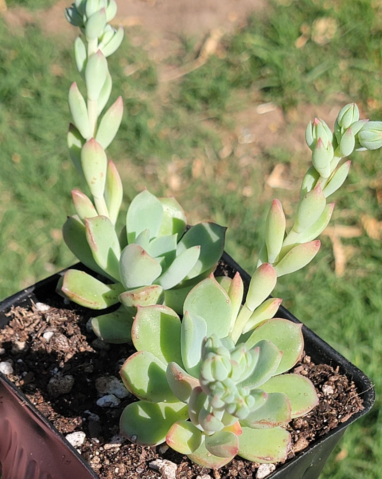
The vector from the fleshy leaf at pixel (150, 421) to the succulent stem at pixel (240, 322) has a length of 1.9 inches.
The photo places the fleshy leaf at pixel (150, 421) at a depth of 12.0 inches.
The succulent stem at pixel (240, 322) has a depth from the camera of 12.7 inches.
The point at (284, 344) and the point at (202, 301) sit about 1.3 inches from each other.
From the viewpoint of this photo, the point at (115, 361) is 13.9 inches away.
The point at (284, 344) is at a depth of 12.4 inches.
